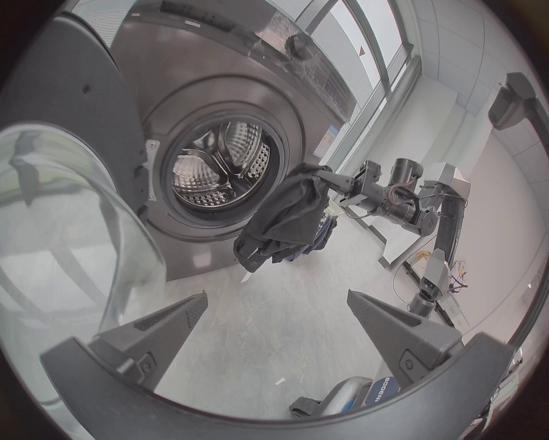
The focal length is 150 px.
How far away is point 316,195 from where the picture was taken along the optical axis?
246mm

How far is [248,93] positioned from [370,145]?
2.175 metres

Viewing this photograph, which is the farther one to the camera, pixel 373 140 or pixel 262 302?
pixel 373 140

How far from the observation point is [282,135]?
34.3 cm

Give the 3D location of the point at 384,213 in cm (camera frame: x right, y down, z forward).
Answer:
(20.8, -1.3, 24.2)

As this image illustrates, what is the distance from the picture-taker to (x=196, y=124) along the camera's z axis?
21.8cm

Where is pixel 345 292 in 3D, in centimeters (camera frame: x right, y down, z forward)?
(50.5, 51.3, 93.4)

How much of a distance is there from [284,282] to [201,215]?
0.577m

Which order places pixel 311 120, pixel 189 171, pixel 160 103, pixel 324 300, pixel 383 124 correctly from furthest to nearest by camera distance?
pixel 383 124
pixel 324 300
pixel 189 171
pixel 311 120
pixel 160 103

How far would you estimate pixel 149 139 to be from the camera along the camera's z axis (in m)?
0.188

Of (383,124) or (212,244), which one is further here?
(383,124)

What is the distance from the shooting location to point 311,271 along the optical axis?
0.945 meters

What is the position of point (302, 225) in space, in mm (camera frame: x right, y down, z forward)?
(51, 11, 267)

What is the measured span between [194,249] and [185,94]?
1.391ft

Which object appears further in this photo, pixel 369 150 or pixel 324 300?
pixel 369 150

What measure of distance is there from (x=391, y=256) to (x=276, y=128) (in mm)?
1940

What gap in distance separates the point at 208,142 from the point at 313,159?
1.297 feet

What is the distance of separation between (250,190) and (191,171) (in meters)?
0.271

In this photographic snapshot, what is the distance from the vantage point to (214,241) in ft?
1.554

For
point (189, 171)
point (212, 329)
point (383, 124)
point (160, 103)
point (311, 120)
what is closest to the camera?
point (160, 103)

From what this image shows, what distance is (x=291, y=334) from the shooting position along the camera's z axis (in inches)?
22.13

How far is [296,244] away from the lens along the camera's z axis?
29.1 cm

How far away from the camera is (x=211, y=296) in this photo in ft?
1.788
